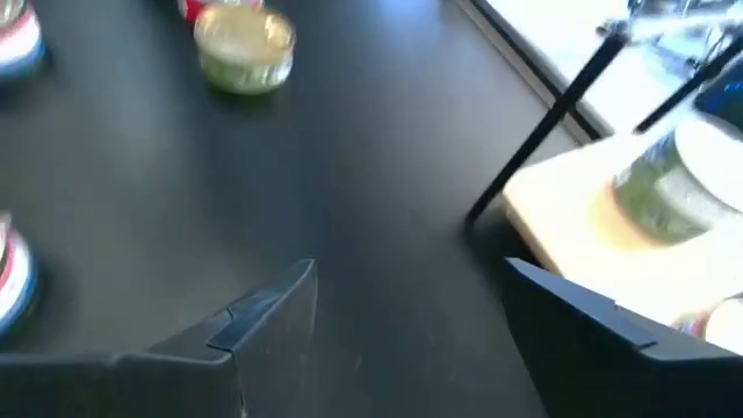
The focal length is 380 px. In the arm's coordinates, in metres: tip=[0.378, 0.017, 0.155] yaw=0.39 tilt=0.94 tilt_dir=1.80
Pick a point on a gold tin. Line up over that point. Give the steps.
Gold tin: at (244, 35)
Going straight down, the gripper lands at: (339, 370)
Gap right in the picture ≈ -0.104 m
Gap up in the picture ≈ 0.267 m
Picture right, in the arm's axes = (cos(yaw), sin(yaw)) = (cos(0.39), sin(0.39)) = (0.925, 0.380)
Picture up, in the arm's axes = (-sin(yaw), cos(yaw)) = (-0.380, 0.925)
Move = gap right × picture right + gap up × picture up = -0.104 × (0.925, 0.380) + 0.267 × (-0.380, 0.925) = (-0.198, 0.207) m
Goal = tip + move = (0.378, 0.017) + (-0.198, 0.207) = (0.180, 0.224) m
Distance to move = √((-0.198)² + 0.207²) = 0.286 m
Lined up before moving (within 0.02 m)? 0.286 ≥ 0.02, so no
